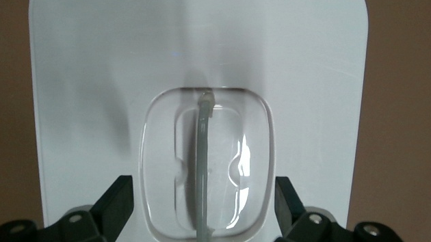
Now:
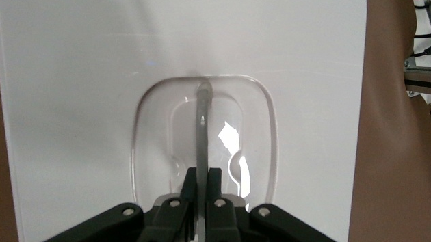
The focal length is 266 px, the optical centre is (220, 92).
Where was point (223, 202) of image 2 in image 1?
on the gripper
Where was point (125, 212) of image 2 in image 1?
on the gripper
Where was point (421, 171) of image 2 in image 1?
out of view
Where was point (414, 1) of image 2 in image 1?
out of view
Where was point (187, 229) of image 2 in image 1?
on the gripper
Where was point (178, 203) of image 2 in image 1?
on the gripper
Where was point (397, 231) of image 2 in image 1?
out of view
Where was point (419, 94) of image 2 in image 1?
out of view
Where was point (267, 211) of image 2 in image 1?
on the gripper
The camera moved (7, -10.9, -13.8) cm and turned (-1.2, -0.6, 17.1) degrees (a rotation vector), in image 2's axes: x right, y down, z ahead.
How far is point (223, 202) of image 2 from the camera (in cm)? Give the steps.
Same point in image 1: it moves with the camera, so can't triangulate
Depth ≈ 11.9 cm
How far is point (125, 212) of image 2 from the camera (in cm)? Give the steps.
Same point in image 1: it moves with the camera, so can't triangulate
Depth ≈ 11.0 cm
